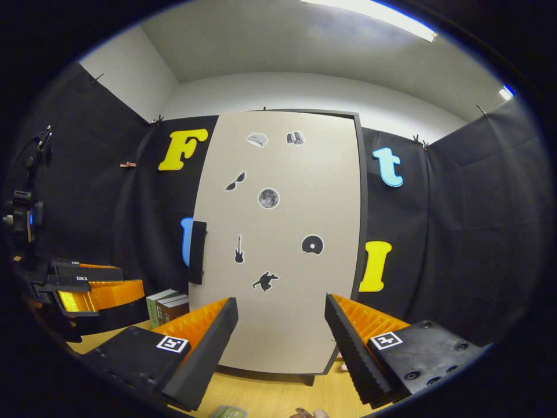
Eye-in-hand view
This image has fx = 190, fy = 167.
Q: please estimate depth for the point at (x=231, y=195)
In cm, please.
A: 37.8 cm.
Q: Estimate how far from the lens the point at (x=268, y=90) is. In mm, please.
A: 1093 mm.
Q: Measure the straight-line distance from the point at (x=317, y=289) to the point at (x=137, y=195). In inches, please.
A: 44.3 in.
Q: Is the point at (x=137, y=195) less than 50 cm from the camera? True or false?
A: False.
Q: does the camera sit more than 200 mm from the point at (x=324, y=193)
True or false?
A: True.
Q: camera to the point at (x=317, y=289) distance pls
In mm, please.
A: 321 mm.
